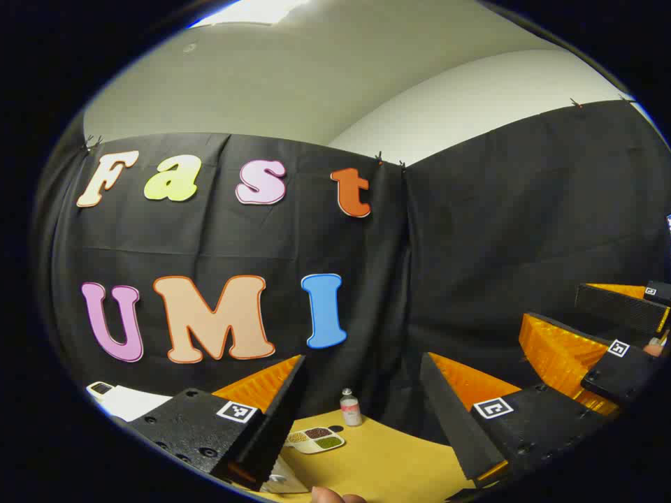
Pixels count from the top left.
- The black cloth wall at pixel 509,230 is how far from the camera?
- 64.8 centimeters
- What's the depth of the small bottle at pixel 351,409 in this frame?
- 53.4 centimeters
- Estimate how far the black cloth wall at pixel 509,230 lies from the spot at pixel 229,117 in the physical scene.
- 270.7 centimeters
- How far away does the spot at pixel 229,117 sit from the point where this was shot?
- 181.8 centimeters
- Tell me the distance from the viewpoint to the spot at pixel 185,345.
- 51.7 centimeters
